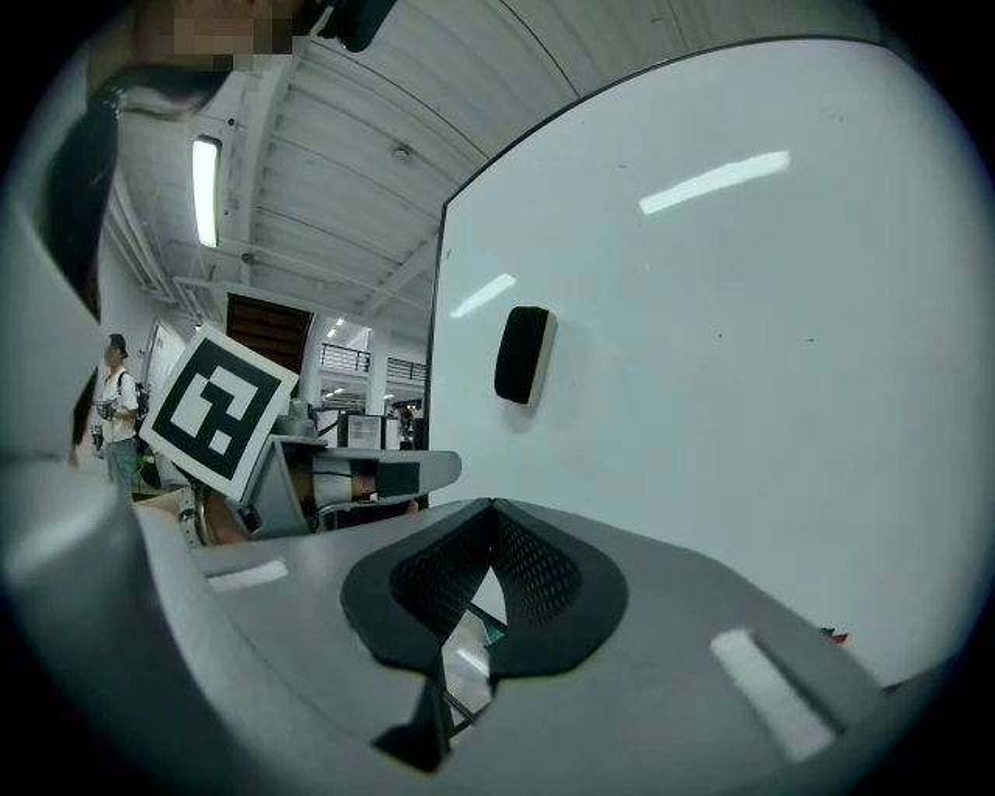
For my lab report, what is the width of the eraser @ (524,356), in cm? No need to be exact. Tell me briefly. roughly 6 cm
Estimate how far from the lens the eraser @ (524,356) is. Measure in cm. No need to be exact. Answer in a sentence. I'd estimate 24 cm.
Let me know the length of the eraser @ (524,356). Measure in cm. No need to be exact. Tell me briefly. around 10 cm
